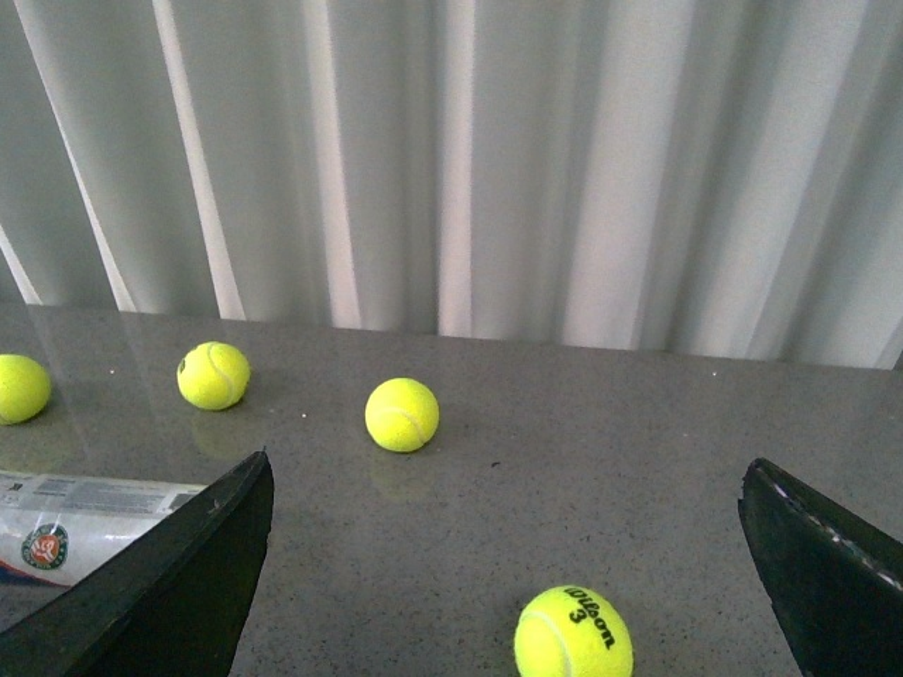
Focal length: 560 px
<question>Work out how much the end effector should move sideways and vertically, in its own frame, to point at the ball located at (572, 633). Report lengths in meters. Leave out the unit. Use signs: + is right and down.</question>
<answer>0.058, 0.222</answer>
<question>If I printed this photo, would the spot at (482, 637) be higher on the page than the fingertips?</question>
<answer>no</answer>
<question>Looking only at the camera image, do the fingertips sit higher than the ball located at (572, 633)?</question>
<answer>yes</answer>
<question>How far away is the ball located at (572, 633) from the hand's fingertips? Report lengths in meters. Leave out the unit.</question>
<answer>0.255</answer>
